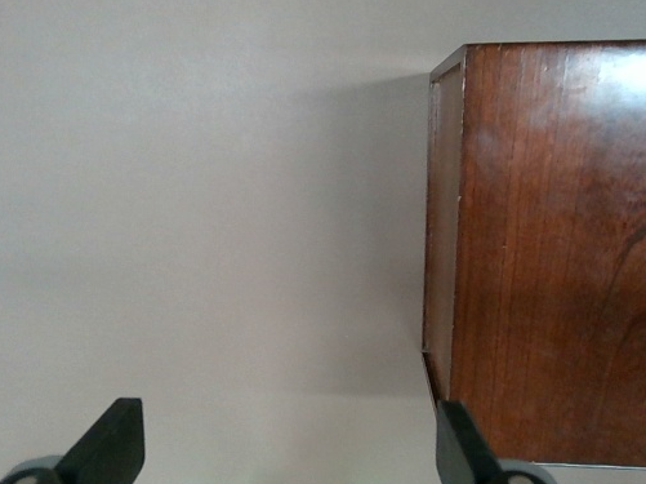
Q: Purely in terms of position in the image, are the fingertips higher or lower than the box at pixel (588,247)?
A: lower
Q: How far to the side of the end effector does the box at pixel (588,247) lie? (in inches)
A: 8.5 in right
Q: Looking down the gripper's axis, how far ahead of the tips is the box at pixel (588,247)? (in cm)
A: 22.3 cm
